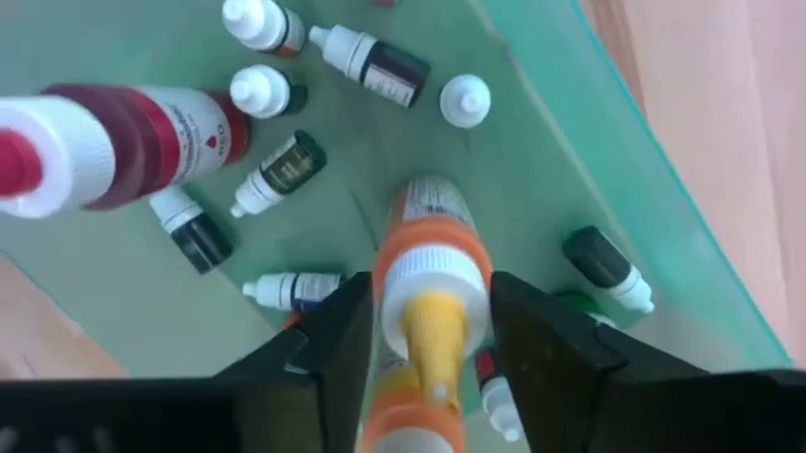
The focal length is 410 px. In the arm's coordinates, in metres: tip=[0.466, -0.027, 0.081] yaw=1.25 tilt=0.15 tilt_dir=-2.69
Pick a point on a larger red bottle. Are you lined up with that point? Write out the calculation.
Larger red bottle: pixel (139, 132)
Where the gripper would land: (441, 294)
Error right in the picture ≈ -0.085 m
Error up in the picture ≈ 0.042 m
Picture right, in the arm's axes = (cos(yaw), sin(yaw)) = (cos(1.25), sin(1.25)) = (0.315, 0.949)
Picture up, in the arm's axes = (-sin(yaw), cos(yaw)) = (-0.949, 0.315)
Move = error right × picture right + error up × picture up = -0.085 × (0.315, 0.949) + 0.042 × (-0.949, 0.315) = (-0.067, -0.067) m
New position = tip + move = (0.466, -0.027) + (-0.067, -0.067) = (0.399, -0.094) m
Length of the move = √((-0.067)² + (-0.067)²) = 0.095 m
Lined up (within 0.02 m)? 0.095 ≥ 0.02, so no
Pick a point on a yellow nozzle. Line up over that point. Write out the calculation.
Yellow nozzle: pixel (428, 296)
Where the gripper would land: (441, 294)
Error right in the picture ≈ -0.003 m
Error up in the picture ≈ 0.005 m
Picture right, in the arm's axes = (cos(yaw), sin(yaw)) = (cos(1.25), sin(1.25)) = (0.315, 0.949)
Picture up, in the arm's axes = (-sin(yaw), cos(yaw)) = (-0.949, 0.315)
Move = error right × picture right + error up × picture up = -0.003 × (0.315, 0.949) + 0.005 × (-0.949, 0.315) = (-0.006, -0.001) m
New position = tip + move = (0.466, -0.027) + (-0.006, -0.001) = (0.460, -0.028) m
Length of the move = √((-0.006)² + (-0.001)²) = 0.006 m
Lined up to begin with (within 0.02 m)? 0.006 < 0.02, so yes
